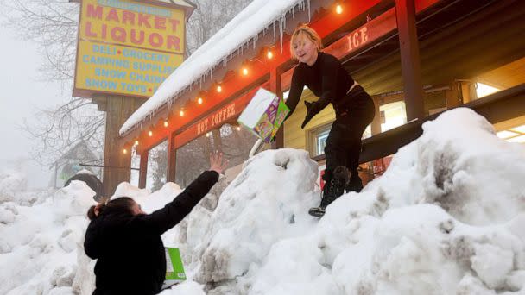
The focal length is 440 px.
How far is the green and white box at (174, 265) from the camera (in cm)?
305.3
